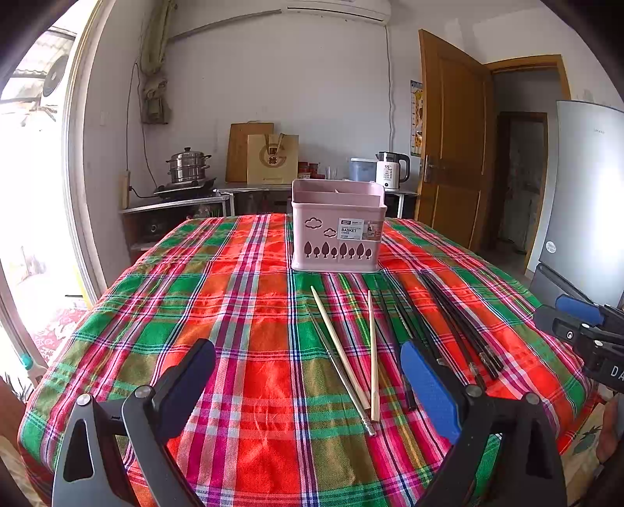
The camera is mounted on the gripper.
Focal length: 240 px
- the spot at pixel column 287, row 468 depth value (metres): 0.12
- estimated 3D distance, the spot at pixel column 250, row 196 to the spot at pixel column 159, row 233 (metres): 0.65
- the spot at pixel column 250, row 196 or the spot at pixel column 267, row 279 farther away: spot at pixel column 250, row 196
- the spot at pixel column 159, row 233 camera depth (metres): 1.31
- nearer of the spot at pixel column 276, row 460 and the spot at pixel column 152, row 201: spot at pixel column 276, row 460
- estimated depth of the spot at pixel column 360, row 403 (metres): 0.17
- Euclidean the spot at pixel column 276, row 460–the spot at pixel column 267, row 279 (metres): 0.26
